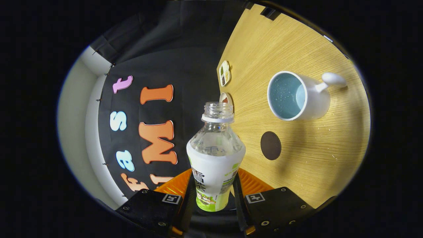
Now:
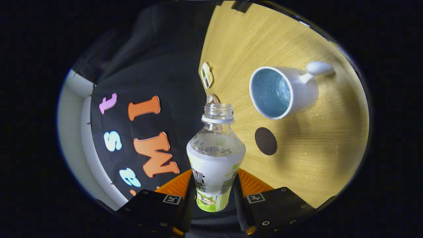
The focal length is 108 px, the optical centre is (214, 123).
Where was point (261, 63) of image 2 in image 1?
[281, 69]
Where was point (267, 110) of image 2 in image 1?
[280, 113]
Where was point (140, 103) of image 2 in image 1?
[154, 89]
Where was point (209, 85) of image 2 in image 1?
[225, 83]
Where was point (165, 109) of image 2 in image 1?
[177, 98]
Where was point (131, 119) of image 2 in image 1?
[142, 102]
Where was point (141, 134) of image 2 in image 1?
[148, 119]
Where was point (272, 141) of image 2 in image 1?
[277, 146]
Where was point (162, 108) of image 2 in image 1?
[175, 98]
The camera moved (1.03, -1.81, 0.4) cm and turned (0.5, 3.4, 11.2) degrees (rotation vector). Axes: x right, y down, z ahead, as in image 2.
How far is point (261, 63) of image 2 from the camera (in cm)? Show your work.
Same point in image 1: (281, 69)
Lens distortion: too large to triangulate
Estimated depth ~ 24.6 cm
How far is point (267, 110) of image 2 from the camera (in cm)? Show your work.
Same point in image 1: (280, 113)
Lens distortion: too large to triangulate
Estimated depth ~ 19.9 cm
